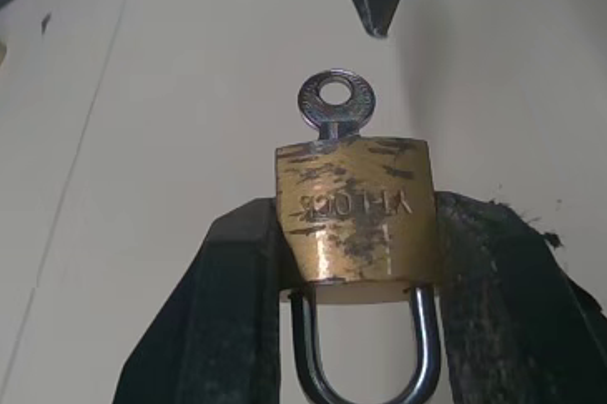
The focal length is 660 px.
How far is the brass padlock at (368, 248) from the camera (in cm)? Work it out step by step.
Actual span ~ 2.0 cm
Opposite edges: (294, 256), (438, 242)
Apparent span = sqrt((438 - 294)**2 + (256 - 242)**2) = 145 px
Distance = focal length * actual span / apparent span = 660 * 2.0 / 145 = 9.1 cm
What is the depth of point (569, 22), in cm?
22.5
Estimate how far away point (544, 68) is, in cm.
22.0
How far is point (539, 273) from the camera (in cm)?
7.1
